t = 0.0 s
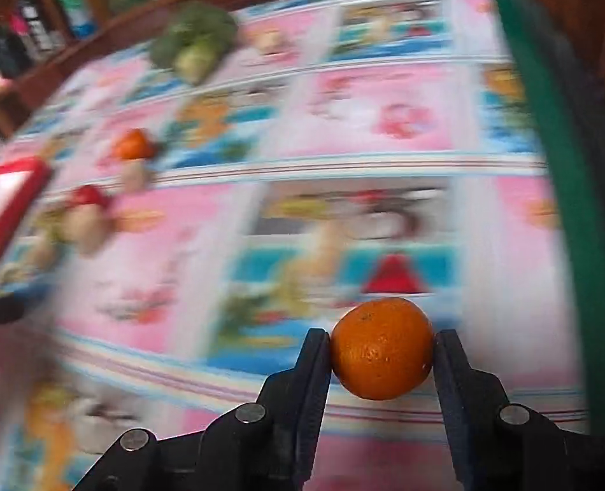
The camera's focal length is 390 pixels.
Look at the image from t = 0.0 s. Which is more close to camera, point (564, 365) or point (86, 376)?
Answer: Point (564, 365).
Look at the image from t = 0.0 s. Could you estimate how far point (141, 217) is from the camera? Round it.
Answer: Approximately 28 centimetres.
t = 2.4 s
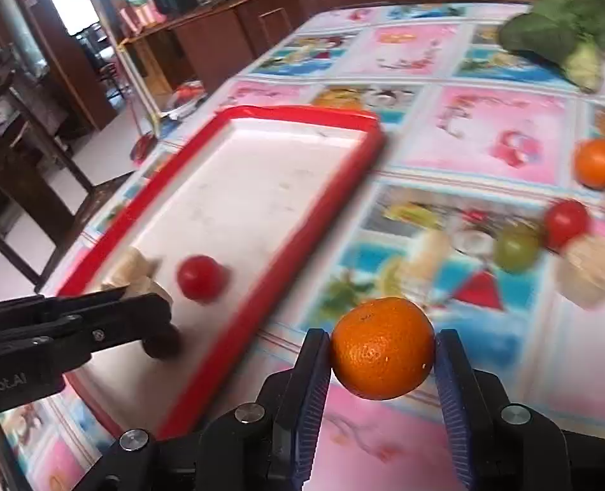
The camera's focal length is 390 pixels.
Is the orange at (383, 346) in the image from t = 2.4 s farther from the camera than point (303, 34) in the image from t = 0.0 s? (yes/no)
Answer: No.
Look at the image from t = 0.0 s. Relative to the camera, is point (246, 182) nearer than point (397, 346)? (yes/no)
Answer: No.
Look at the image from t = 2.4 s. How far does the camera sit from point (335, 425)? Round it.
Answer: Approximately 18 centimetres.
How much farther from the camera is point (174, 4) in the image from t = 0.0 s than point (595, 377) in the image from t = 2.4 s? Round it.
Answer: 102 centimetres.
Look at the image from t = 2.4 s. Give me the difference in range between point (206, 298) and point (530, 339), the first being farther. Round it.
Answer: Approximately 9 centimetres.
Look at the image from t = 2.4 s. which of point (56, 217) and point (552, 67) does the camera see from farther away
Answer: Point (56, 217).
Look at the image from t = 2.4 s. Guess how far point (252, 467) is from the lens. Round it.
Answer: Approximately 7 centimetres.
